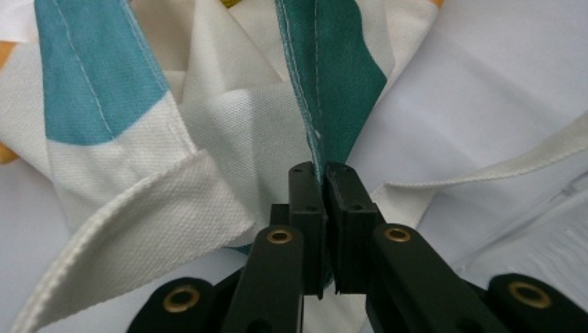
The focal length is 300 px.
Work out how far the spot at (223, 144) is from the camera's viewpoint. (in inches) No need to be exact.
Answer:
4 in.
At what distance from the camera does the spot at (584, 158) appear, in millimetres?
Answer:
133 mm.
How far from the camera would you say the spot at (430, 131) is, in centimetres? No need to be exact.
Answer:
15 cm.
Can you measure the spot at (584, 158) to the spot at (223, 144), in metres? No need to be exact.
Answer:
0.16 m.
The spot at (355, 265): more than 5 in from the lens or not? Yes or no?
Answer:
No.
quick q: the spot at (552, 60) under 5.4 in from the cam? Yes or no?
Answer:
No.
